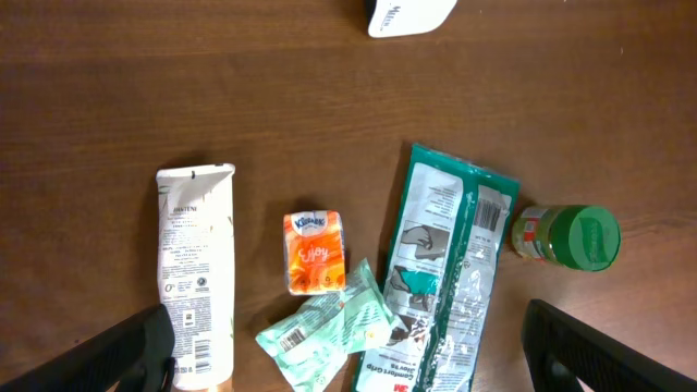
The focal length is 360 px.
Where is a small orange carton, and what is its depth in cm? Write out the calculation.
Position in the image: (313, 230)
Opposite edges: (311, 211), (317, 293)
Span in the image = sqrt((317 - 311)^2 + (293 - 211)^2) = 82 px
Real span ≈ 7.5 cm
Distance from the camera = focal length * real span / span in the image = 360 * 7.5 / 82 = 32.9 cm
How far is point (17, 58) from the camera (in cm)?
30.4
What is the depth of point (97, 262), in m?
0.313
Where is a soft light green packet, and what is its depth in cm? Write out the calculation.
Position in the image: (340, 326)
Opposite edges: (279, 369), (382, 297)
Span in the image = sqrt((382 - 279)^2 + (369 - 297)^2) = 126 px
Real span ≈ 11.8 cm
Distance from the camera = focal length * real span / span in the image = 360 * 11.8 / 126 = 33.7 cm
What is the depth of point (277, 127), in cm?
35.7
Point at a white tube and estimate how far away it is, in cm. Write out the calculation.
Position in the image: (194, 188)
Opposite edges: (158, 277), (233, 277)
Span in the image = 233 - 158 = 75 px
Real span ≈ 6.0 cm
Distance from the camera = focal length * real span / span in the image = 360 * 6.0 / 75 = 28.8 cm
